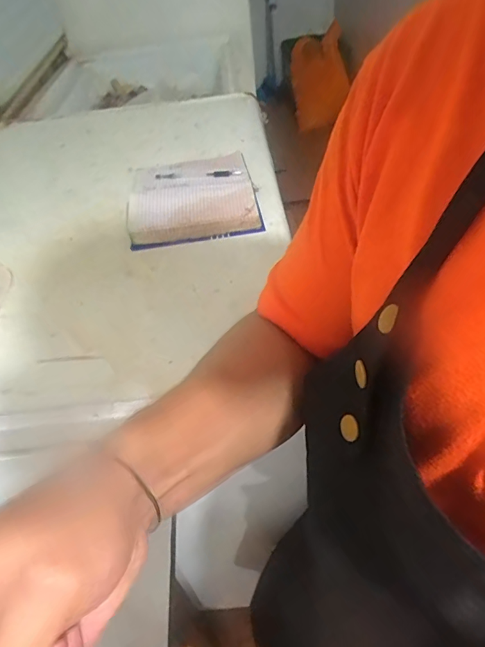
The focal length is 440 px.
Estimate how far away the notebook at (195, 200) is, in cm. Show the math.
Edge pixels: (126, 216), (255, 191)
Actual size ≈ 22.8 cm
Apparent size = sqrt((255 - 126)^2 + (216 - 191)^2) = 131 px
Depth = focal length * actual size / apparent size = 440 * 22.8 / 131 = 76.6 cm
